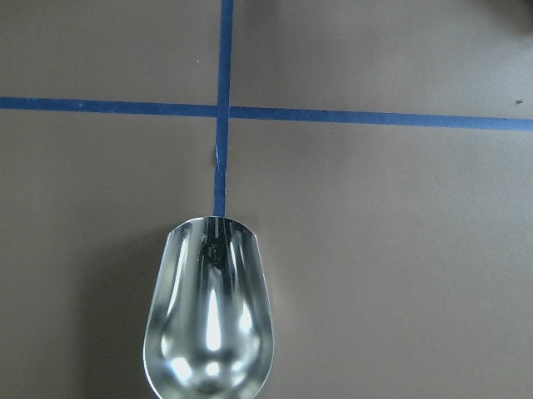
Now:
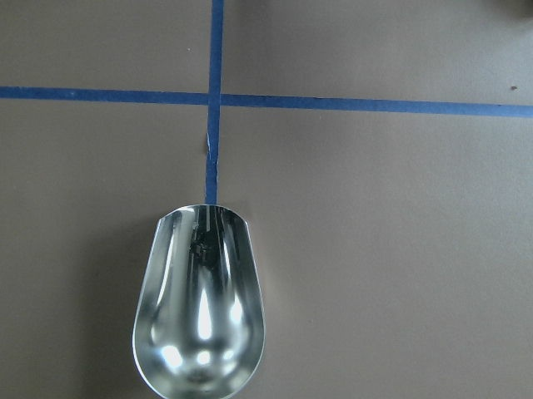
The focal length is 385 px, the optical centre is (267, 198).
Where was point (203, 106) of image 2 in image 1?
[212, 118]
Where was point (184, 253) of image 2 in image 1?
[193, 265]
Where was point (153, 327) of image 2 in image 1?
[163, 339]
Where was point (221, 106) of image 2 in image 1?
[230, 119]
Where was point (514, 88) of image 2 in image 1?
[519, 102]
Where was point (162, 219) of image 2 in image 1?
[172, 232]
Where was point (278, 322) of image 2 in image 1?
[285, 333]
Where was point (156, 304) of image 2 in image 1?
[166, 316]
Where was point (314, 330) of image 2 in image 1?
[321, 340]
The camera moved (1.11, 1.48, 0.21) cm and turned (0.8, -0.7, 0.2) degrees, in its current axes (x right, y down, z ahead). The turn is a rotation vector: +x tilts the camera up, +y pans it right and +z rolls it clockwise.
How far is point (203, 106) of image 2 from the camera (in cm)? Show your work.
In image 1: (212, 118)
Lens distortion: small
With the camera's turn undone = (212, 118) rotated by (-0.8, 0.7, -0.2) degrees = (217, 124)
Disparity in y = 124 - 106 = 18 px
Pixels from centre = 124 - 198 = -74 px
Depth = (focal length × move down - pixels from centre × move ahead) / disparity = (385 × 1.48 - (-74) × 0.21) / 18 = (569.8 - (-15.54)) / 18 = 585.34 / 18 = 32.5 cm
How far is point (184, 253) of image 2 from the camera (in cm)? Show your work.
In image 1: (193, 265)
Lens distortion: small
With the camera's turn undone = (193, 265) rotated by (-0.8, 0.7, -0.2) degrees = (198, 271)
Disparity in y = 271 - 253 = 18 px
Pixels from centre = 271 - 198 = 73 px
Depth = (focal length × move down - pixels from centre × move ahead) / disparity = (385 × 1.48 - 73 × 0.21) / 18 = (569.8 - 15.33) / 18 = 554.47 / 18 = 30.8 cm
